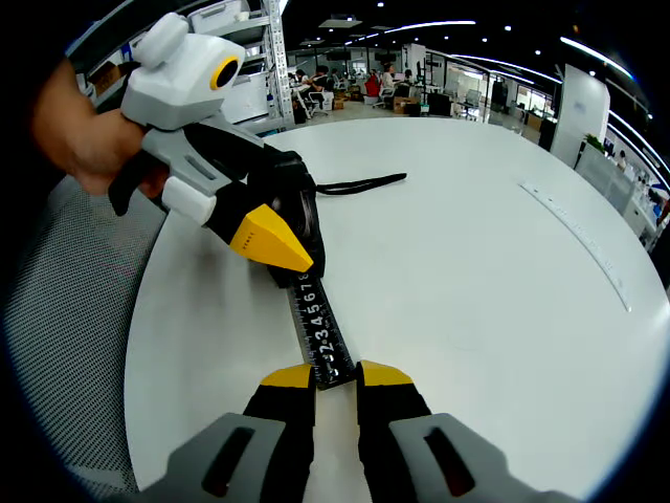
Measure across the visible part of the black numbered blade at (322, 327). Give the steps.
Actual size ≈ 2.5 cm
Opposite edges: (299, 337), (337, 322)
Size in the image = √((337 - 299)² + (337 - 322)²) = 41 px
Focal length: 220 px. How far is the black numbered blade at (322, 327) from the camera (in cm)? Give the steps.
Distance from the camera = focal length · actual size / size in the image = 220 · 2.5 / 41 = 13.4 cm
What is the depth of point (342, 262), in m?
0.18
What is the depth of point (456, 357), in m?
0.12
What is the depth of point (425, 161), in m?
0.31
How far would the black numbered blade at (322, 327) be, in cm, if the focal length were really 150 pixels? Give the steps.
Distance from the camera = focal length · actual size / size in the image = 150 · 2.5 / 41 = 9.1 cm
